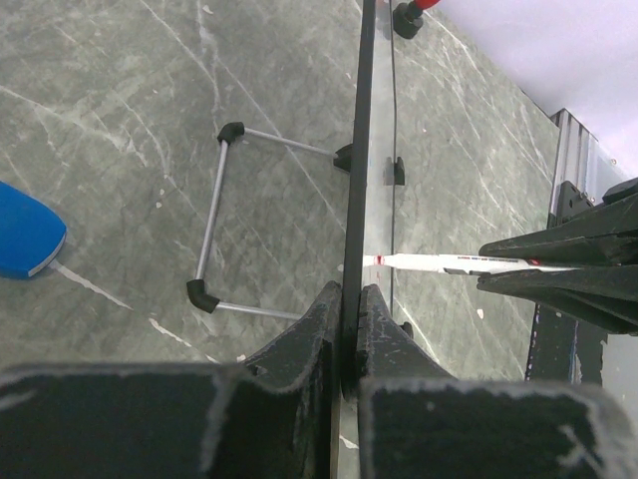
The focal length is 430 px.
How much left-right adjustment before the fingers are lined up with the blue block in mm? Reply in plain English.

Roughly 188 millimeters left for the blue block.

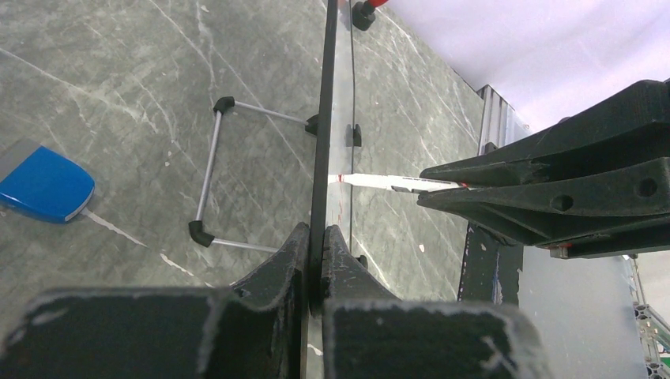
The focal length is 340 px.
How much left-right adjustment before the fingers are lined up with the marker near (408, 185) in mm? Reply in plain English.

Roughly 52 millimeters right for the marker near (408, 185).

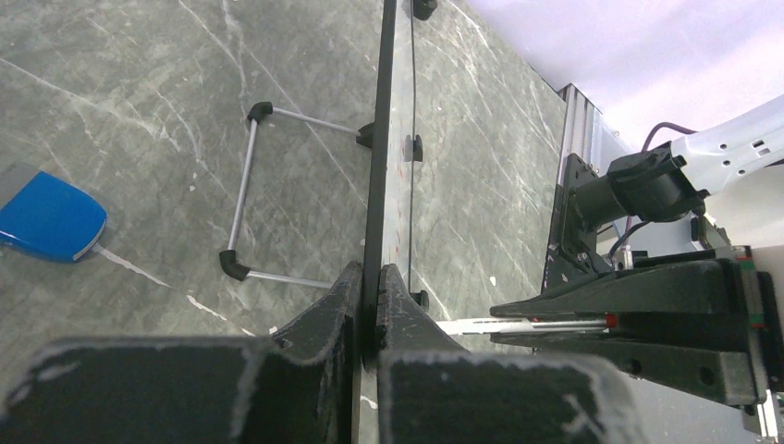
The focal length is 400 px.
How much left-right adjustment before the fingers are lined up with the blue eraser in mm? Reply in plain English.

Roughly 187 millimeters left for the blue eraser.

